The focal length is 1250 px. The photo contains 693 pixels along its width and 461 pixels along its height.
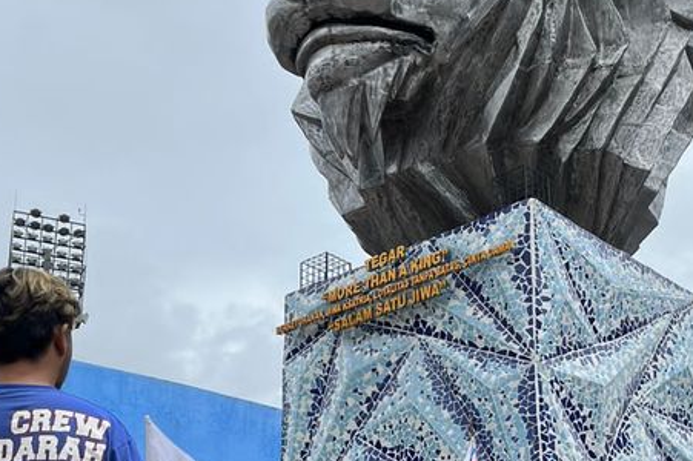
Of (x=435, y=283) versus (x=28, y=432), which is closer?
(x=28, y=432)

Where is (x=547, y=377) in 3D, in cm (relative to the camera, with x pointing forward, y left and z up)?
(1022, -165, -120)

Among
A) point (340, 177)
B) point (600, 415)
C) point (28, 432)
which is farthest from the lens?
point (340, 177)

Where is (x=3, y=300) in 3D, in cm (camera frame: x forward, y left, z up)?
(314, 86, -17)

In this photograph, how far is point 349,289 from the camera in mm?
11964

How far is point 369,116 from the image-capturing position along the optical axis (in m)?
11.5

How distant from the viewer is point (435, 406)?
35.5ft

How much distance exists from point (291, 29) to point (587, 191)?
10.7 feet

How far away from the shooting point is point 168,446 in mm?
10825

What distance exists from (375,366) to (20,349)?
8.51 meters

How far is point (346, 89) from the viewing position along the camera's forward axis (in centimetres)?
1137

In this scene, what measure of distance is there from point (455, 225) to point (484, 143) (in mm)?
947

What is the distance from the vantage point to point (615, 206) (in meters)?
12.4

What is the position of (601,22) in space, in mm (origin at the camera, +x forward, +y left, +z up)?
(12280, -2500, 2040)

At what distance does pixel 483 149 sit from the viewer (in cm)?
1168

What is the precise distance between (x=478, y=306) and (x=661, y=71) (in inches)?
139

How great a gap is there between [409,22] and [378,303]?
102 inches

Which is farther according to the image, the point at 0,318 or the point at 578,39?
the point at 578,39

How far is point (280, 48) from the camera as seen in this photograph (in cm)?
1215

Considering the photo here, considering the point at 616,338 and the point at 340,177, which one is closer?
the point at 616,338

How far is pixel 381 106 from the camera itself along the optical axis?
11375 mm

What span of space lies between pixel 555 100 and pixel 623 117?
2.88 ft

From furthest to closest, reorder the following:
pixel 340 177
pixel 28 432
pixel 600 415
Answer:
pixel 340 177 → pixel 600 415 → pixel 28 432
